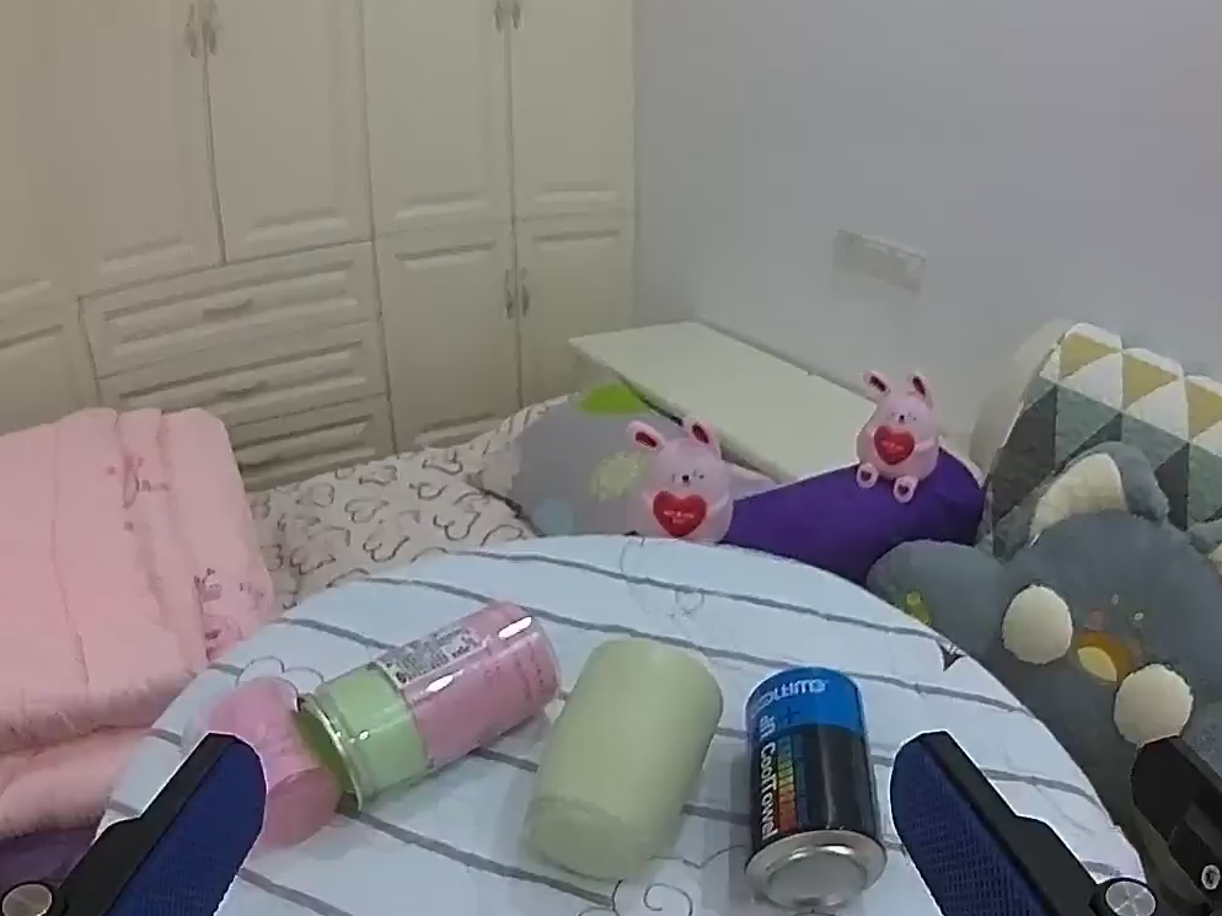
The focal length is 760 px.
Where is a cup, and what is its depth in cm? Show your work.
Position in the image: (633, 730)
Opposite edges: (552, 728), (692, 786)
Size in pixels = sqrt((692 - 552)^2 + (786 - 728)^2) = 152 px
Physical size ≈ 7.2 cm
Depth = focal length * physical size / size in pixels = 760 * 7.2 / 152 = 36.0 cm
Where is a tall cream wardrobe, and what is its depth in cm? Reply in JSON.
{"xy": [209, 53], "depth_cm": 140.7}
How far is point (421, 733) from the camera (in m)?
0.362
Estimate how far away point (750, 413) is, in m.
1.425
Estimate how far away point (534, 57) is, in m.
1.767
